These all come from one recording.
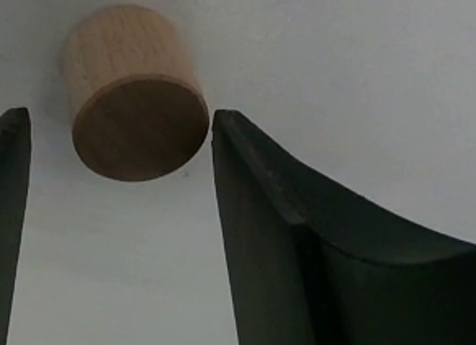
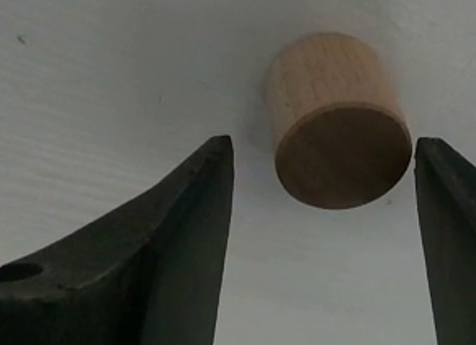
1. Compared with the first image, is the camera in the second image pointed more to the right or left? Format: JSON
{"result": "left"}
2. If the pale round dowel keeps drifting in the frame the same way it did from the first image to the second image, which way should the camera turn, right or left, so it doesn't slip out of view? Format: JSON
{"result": "right"}
